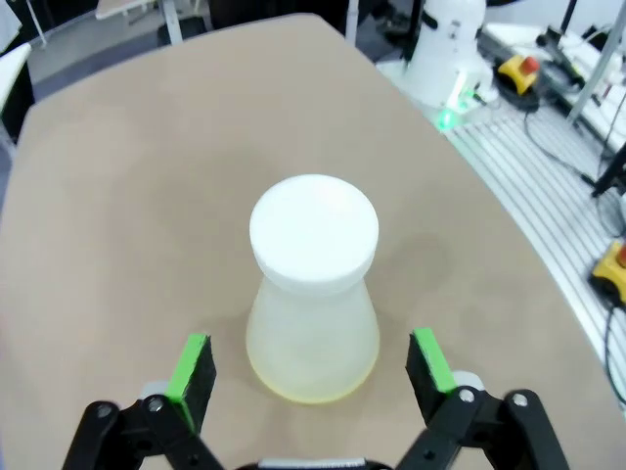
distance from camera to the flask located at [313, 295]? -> About 131 mm.
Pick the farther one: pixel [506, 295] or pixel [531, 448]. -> I'd go with pixel [506, 295].
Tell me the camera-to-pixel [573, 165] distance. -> I'd say 588 mm.
